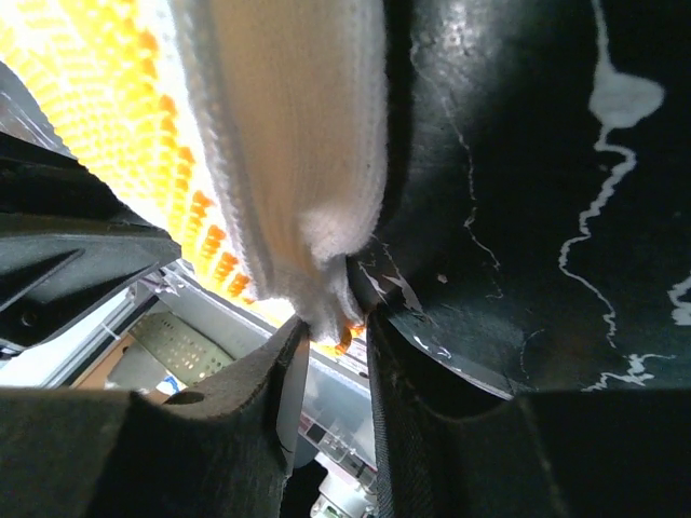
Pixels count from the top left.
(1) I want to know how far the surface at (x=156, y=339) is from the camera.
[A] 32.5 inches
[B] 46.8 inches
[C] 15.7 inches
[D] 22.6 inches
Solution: A
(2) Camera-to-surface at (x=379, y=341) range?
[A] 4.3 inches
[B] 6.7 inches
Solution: A
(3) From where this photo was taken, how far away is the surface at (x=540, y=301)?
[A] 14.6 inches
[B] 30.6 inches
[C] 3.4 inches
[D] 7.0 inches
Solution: C
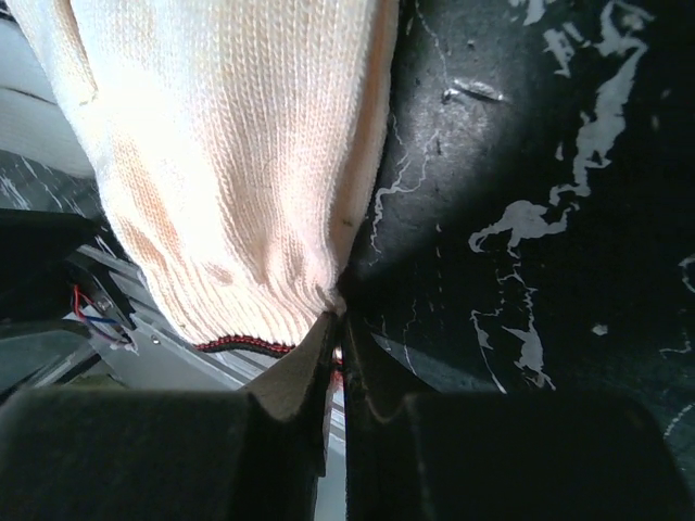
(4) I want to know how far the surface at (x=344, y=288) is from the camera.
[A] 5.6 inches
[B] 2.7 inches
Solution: A
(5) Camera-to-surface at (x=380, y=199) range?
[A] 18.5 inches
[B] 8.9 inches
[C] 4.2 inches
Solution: C
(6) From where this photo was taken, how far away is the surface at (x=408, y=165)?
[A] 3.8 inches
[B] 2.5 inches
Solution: A
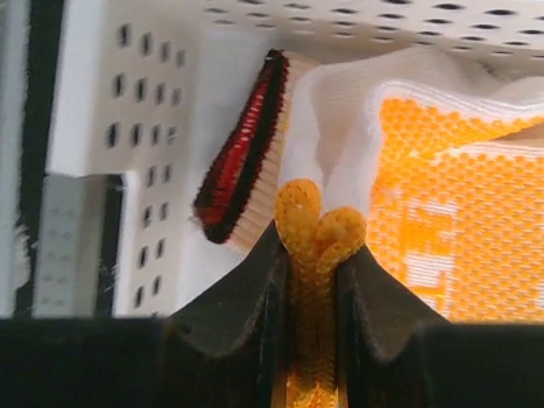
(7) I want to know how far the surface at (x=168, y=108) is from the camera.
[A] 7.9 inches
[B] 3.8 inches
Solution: A
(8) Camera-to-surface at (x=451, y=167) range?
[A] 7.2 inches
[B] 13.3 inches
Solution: A
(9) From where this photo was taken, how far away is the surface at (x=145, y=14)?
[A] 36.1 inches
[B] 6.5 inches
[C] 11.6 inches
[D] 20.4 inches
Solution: B
